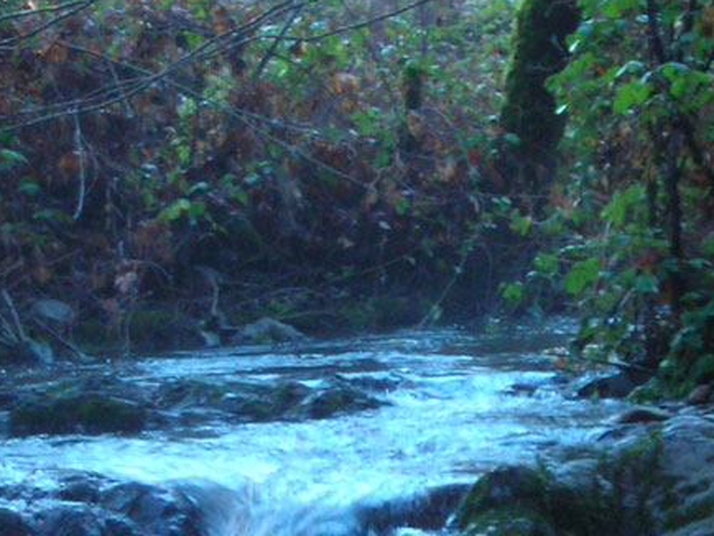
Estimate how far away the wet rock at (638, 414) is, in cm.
696.9
